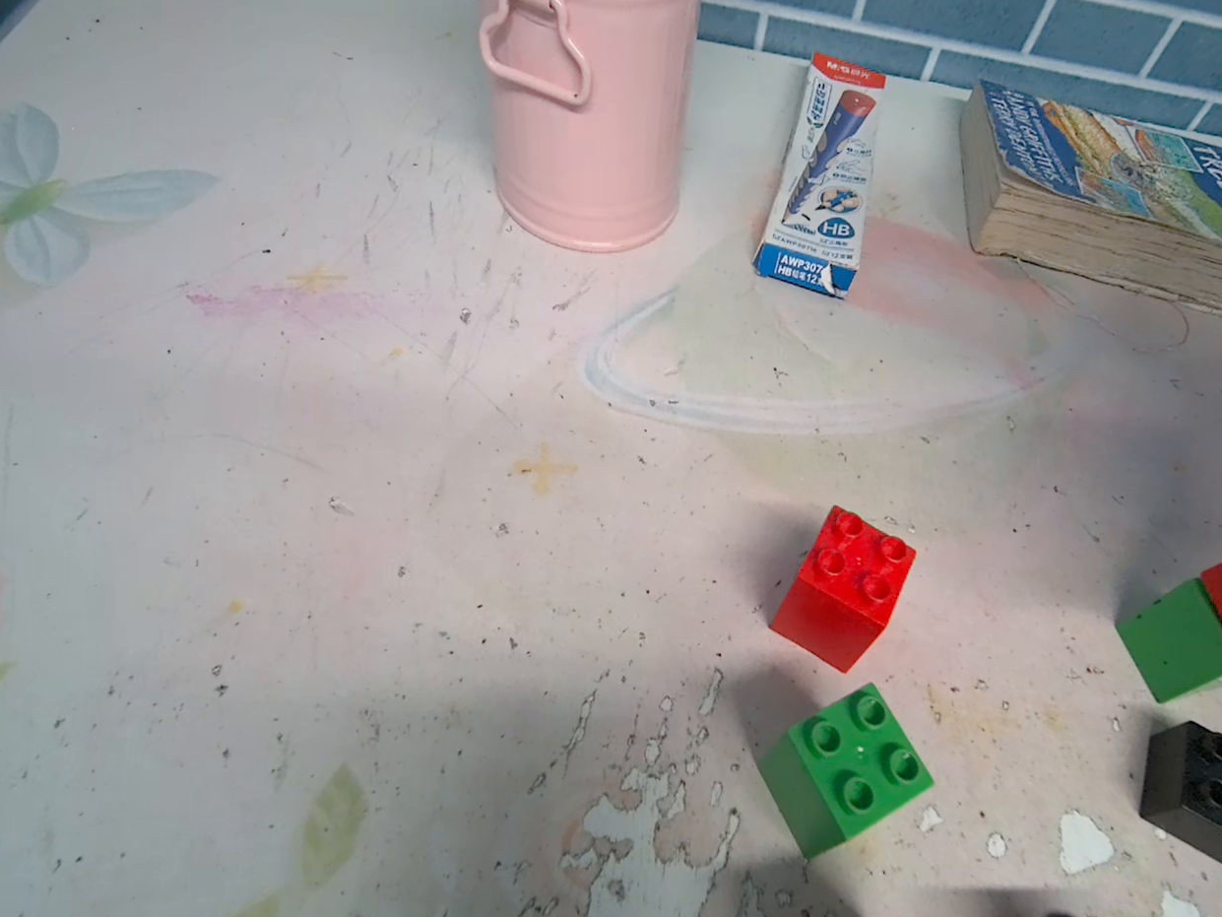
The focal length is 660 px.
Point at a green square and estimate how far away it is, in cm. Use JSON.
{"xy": [1175, 638], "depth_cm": 24.3}
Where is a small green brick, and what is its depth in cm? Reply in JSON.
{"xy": [840, 769], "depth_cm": 18.7}
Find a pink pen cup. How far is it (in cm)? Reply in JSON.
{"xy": [591, 2], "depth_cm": 24.3}
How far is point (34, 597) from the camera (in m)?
0.218
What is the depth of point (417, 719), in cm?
21.6
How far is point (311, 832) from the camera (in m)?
0.196
